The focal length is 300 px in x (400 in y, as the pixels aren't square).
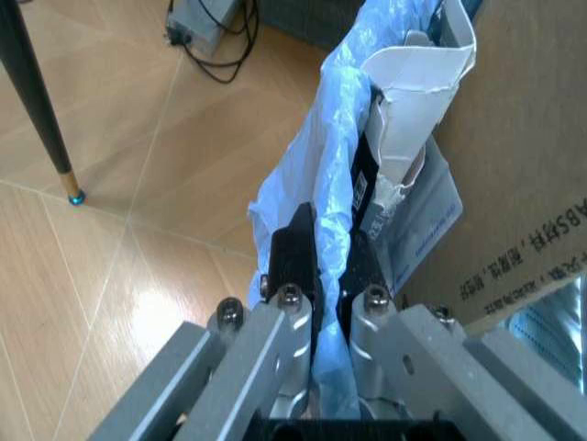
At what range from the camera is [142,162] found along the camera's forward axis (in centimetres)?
79.9

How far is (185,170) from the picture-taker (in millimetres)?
820

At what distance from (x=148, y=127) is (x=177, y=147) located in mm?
92

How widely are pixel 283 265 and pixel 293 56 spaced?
1021 mm

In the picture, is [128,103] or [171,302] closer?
[171,302]

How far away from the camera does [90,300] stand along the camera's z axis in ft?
2.216

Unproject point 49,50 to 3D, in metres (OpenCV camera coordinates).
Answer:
(-0.684, -0.360, 0.834)

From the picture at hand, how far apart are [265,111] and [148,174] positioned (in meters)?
0.370

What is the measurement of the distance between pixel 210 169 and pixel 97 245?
310 mm

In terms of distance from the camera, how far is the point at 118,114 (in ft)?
2.702

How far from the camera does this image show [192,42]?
0.935 metres

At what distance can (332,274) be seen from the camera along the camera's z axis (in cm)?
10.0

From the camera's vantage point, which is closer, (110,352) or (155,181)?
(110,352)

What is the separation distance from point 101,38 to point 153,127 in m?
0.282

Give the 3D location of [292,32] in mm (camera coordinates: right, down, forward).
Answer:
(0, -494, 1044)

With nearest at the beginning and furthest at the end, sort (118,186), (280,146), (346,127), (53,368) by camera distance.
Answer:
1. (346,127)
2. (53,368)
3. (118,186)
4. (280,146)

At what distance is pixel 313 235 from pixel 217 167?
77.4 centimetres

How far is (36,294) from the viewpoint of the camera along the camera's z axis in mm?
655

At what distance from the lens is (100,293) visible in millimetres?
685

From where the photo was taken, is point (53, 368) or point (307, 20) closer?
point (53, 368)

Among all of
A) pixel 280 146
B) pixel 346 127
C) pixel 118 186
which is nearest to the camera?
pixel 346 127

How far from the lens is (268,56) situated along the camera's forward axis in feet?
3.285

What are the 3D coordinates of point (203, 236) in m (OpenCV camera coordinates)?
(-0.233, 0.031, 0.779)
